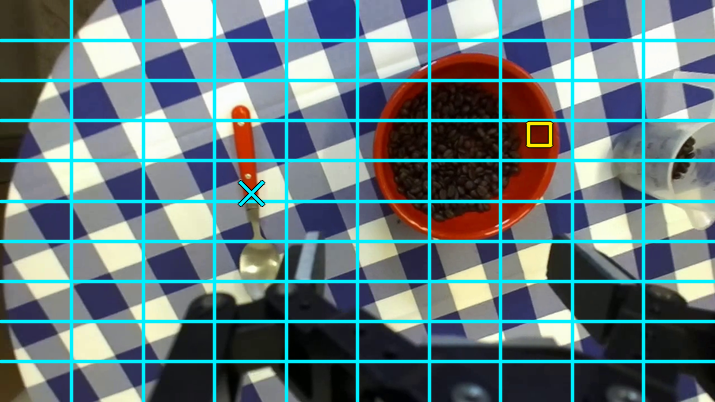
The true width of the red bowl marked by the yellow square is 0.163 metres.
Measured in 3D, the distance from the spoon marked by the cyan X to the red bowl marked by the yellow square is 0.275 metres.
